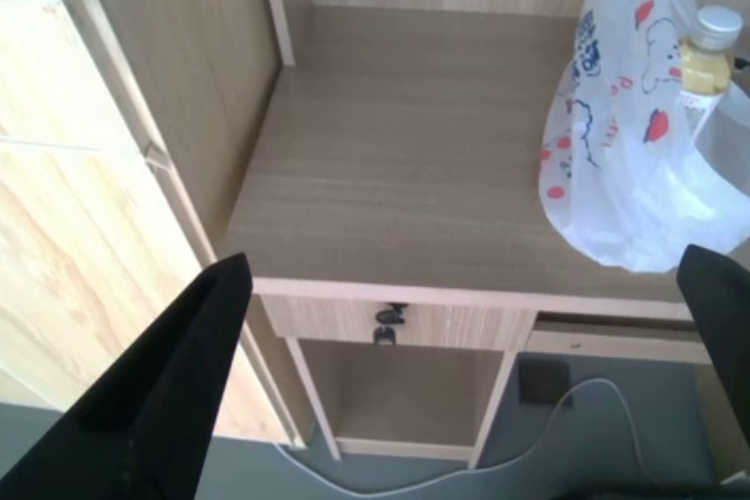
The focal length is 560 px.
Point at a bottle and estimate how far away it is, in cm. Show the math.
Pixel: (707, 44)
Endpoints: (684, 66), (730, 77)
Size in pixels = √((730 - 684)² + (77 - 66)²) = 47 px
Actual size ≈ 4.2 cm
Distance = focal length · actual size / size in pixels = 560 · 4.2 / 47 = 50.0 cm
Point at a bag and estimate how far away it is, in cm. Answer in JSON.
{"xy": [643, 195], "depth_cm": 47.7}
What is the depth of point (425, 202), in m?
0.582
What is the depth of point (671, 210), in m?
0.468
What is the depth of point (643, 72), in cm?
49.4
